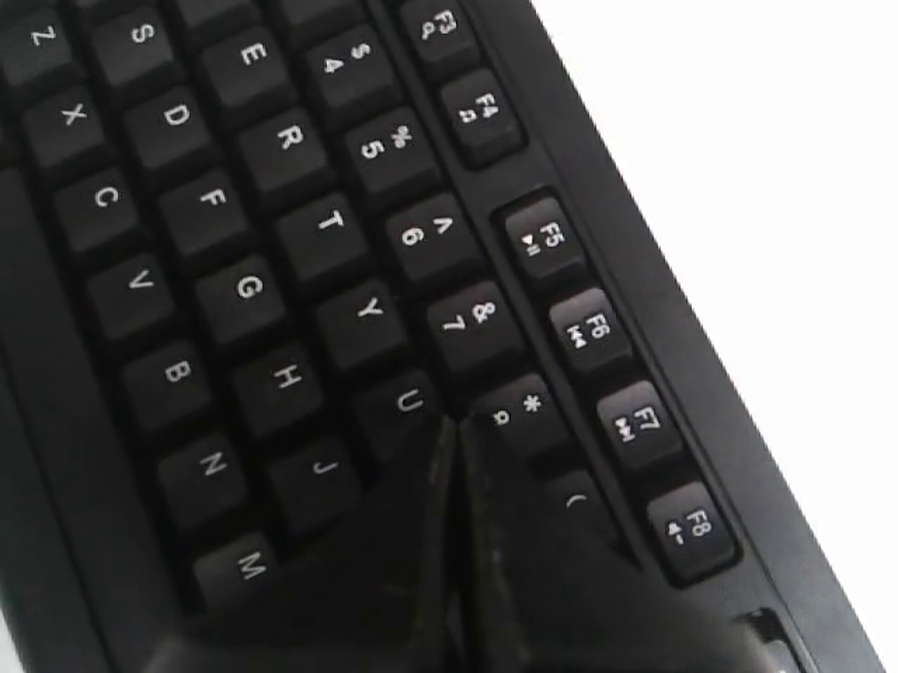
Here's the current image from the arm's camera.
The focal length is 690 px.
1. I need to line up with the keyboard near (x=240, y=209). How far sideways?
Close to 41 mm to the left.
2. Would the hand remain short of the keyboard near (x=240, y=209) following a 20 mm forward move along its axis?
yes
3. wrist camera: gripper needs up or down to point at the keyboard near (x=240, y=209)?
Move the hand up.
